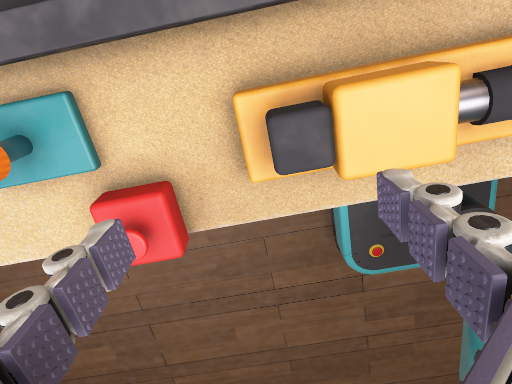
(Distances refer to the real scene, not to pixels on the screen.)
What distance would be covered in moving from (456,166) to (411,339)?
1.446 m

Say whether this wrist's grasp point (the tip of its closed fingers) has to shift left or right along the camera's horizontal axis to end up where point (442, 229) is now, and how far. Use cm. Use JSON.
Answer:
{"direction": "right", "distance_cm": 5.9}

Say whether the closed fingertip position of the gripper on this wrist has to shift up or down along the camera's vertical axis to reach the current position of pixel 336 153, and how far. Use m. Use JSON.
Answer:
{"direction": "up", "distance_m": 0.048}

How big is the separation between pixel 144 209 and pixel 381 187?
287 mm

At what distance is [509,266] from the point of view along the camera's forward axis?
0.080 m

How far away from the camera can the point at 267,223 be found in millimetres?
1274

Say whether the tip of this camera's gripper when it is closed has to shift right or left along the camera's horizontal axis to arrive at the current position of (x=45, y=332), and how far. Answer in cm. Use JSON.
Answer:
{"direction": "left", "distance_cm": 5.9}

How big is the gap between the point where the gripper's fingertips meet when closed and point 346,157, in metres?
0.177

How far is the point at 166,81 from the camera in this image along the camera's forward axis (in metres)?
0.350

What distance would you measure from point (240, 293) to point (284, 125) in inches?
48.64

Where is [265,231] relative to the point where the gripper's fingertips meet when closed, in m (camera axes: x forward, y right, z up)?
(1.139, 0.041, -0.146)

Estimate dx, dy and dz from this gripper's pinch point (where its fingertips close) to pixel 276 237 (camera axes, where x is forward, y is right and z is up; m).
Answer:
(1.151, 0.085, -0.172)

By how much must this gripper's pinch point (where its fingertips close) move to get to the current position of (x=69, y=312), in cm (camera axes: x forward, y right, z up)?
(-4.0, -6.0, -2.9)

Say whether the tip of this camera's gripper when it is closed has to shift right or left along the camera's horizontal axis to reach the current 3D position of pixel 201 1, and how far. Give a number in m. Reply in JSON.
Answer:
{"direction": "left", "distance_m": 0.044}

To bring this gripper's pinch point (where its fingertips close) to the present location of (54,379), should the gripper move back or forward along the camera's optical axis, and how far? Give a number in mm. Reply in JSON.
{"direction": "back", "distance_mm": 53}

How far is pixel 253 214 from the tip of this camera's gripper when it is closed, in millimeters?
268

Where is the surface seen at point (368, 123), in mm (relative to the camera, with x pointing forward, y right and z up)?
(285, 99, 60)

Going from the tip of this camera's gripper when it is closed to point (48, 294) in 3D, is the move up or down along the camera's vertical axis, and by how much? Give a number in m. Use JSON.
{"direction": "down", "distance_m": 0.022}

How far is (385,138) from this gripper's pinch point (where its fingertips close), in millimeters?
194

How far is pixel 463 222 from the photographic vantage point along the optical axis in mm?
94
